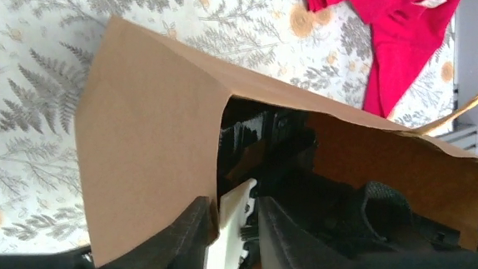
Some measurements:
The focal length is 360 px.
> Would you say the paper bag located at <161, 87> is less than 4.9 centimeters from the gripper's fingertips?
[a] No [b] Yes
a
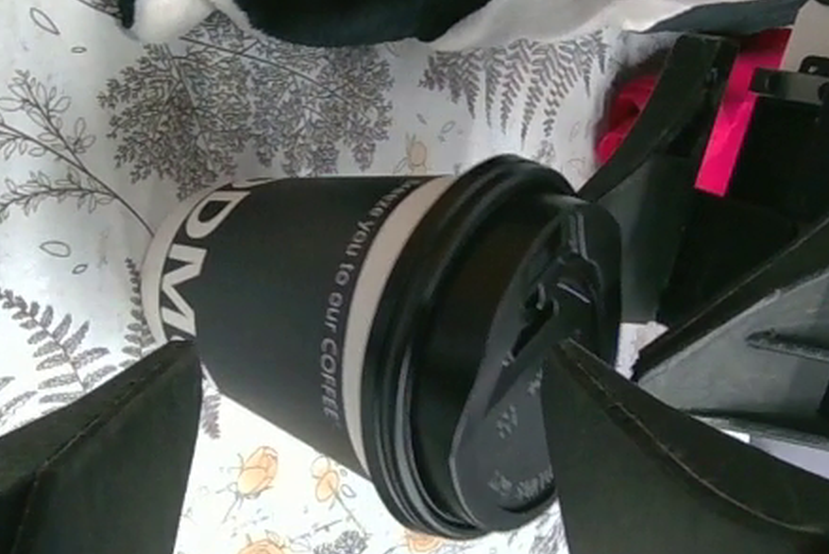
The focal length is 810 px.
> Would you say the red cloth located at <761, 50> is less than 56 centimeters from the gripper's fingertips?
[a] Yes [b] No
a
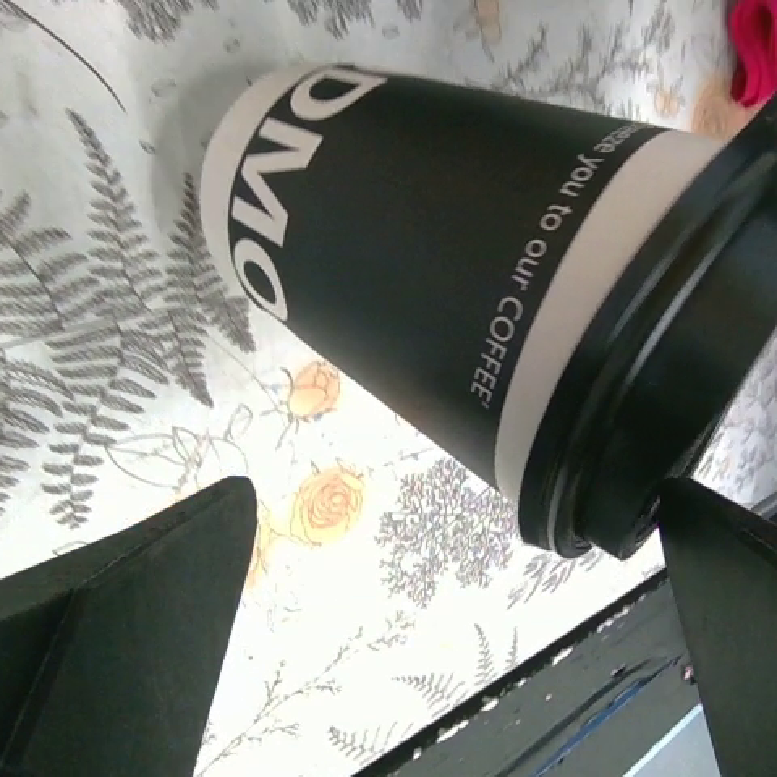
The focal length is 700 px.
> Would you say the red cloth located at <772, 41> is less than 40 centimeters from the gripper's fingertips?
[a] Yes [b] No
a
